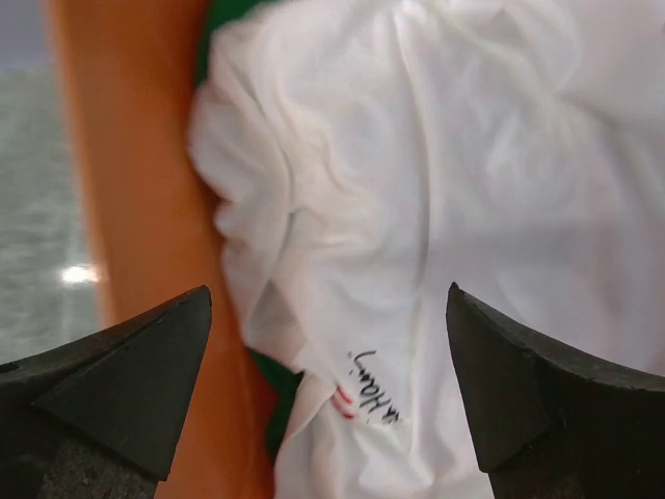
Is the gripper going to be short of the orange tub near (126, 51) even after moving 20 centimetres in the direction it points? nope
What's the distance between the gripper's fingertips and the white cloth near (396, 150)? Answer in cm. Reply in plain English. I'd put it at 9 centimetres.
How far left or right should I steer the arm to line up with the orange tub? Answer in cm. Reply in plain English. Roughly 9 centimetres to the left for the orange tub.
